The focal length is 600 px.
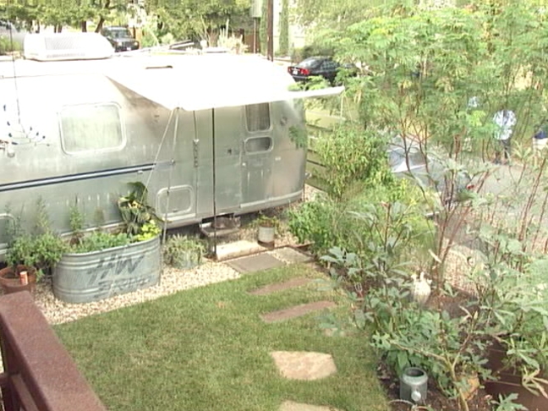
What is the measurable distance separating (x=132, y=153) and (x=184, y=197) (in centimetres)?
99

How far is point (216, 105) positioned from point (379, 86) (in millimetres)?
1933

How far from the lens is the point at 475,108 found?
6.58 m

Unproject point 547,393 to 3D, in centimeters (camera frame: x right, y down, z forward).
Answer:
(210, 145, 467)

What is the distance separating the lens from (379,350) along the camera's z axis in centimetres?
512

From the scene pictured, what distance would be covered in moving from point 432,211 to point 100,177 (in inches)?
158

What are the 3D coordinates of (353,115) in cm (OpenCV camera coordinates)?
(107, -123, 815)

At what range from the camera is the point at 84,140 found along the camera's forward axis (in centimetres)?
723

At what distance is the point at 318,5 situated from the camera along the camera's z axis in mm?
28413

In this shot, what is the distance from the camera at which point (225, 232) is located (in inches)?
336

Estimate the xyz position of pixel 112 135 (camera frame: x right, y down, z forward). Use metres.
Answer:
(-2.03, -0.88, 7.42)

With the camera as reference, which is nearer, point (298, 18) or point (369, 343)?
point (369, 343)

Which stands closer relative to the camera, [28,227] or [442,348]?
[442,348]

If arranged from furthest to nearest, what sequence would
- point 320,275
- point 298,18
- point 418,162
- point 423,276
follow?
point 298,18 > point 418,162 > point 320,275 > point 423,276

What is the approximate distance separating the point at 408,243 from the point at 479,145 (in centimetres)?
147

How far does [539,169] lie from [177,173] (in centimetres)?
447

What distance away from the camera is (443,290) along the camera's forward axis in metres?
5.30

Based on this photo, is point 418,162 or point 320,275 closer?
point 320,275

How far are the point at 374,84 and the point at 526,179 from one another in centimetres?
206

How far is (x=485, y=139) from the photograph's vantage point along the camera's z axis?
250 inches

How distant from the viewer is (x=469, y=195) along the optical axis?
15.8 feet

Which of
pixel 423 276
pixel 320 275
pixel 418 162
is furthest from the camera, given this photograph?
pixel 418 162

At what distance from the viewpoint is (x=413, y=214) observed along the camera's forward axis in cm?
603
